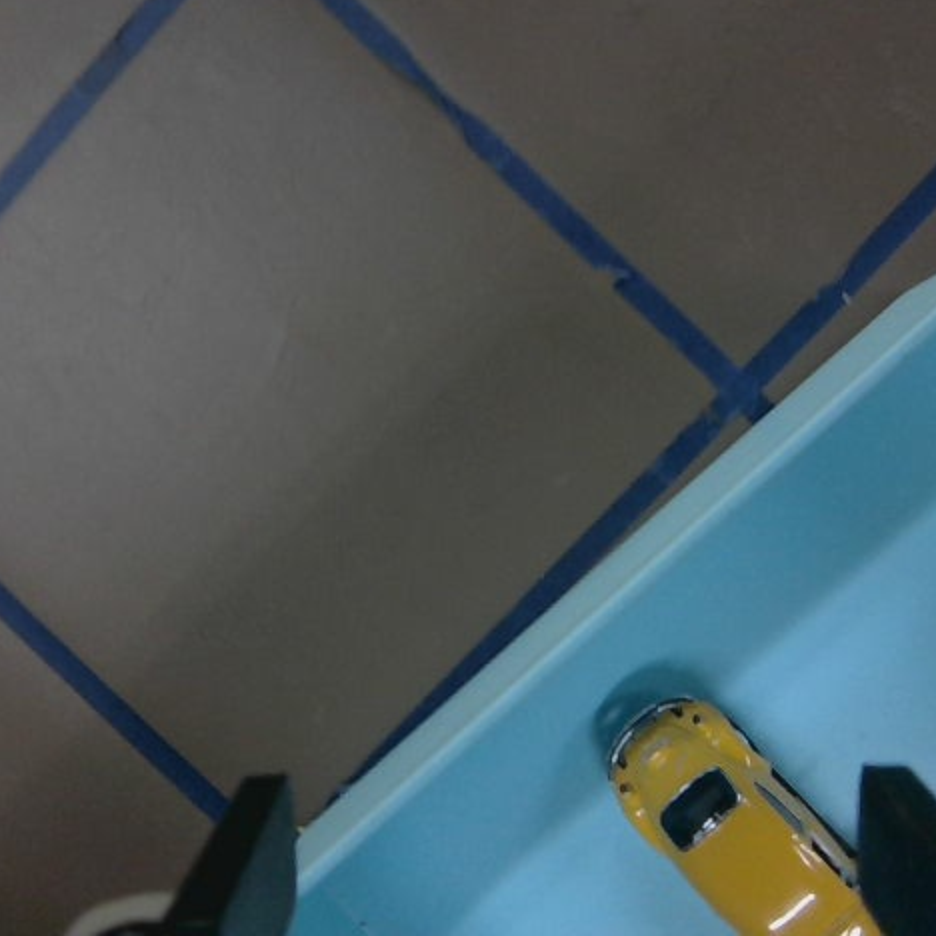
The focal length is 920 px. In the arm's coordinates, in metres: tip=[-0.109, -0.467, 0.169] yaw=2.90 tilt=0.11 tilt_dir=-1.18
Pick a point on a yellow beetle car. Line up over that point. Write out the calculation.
Yellow beetle car: at (693, 785)
Spot straight below the gripper: (566, 618)
Gap right in the picture: about 0.038 m
Gap up in the picture: about -0.046 m
Picture right, in the arm's axes = (cos(yaw), sin(yaw)) = (cos(2.90), sin(2.90)) = (-0.971, 0.239)
Picture up, in the arm's axes = (-sin(yaw), cos(yaw)) = (-0.239, -0.971)
Move = gap right * picture right + gap up * picture up = 0.038 * (-0.971, 0.239) + (-0.046) * (-0.239, -0.971) = (-0.026, 0.054) m
New position = tip + move = (-0.109, -0.467) + (-0.026, 0.054) = (-0.135, -0.413) m
Length of the move = sqrt((-0.026)^2 + 0.054^2) = 0.060 m
Lined up already (within 0.02 m)? 0.060 >= 0.02, so no
